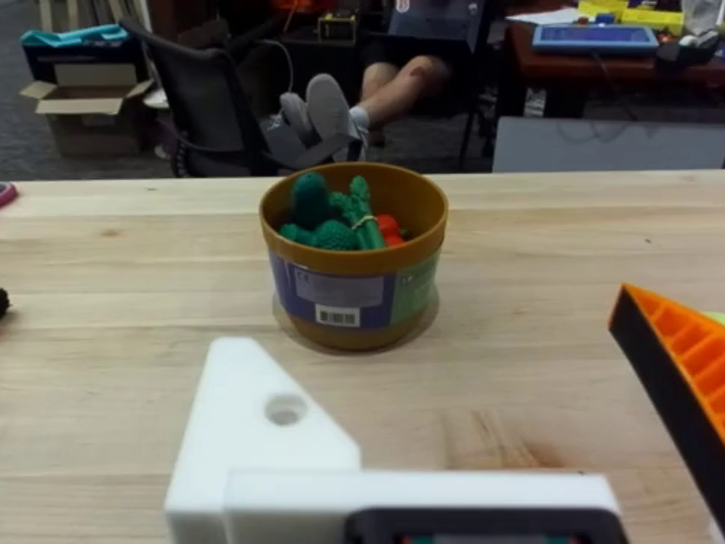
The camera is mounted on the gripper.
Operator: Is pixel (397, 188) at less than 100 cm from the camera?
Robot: Yes.
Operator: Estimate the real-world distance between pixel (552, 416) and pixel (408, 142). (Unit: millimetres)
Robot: 2612
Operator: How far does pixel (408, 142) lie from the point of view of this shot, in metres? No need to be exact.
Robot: 2.86
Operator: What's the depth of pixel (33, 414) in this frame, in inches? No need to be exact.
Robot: 15
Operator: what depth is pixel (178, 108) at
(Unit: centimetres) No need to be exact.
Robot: 148
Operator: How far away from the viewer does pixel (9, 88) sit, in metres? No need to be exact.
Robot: 3.52
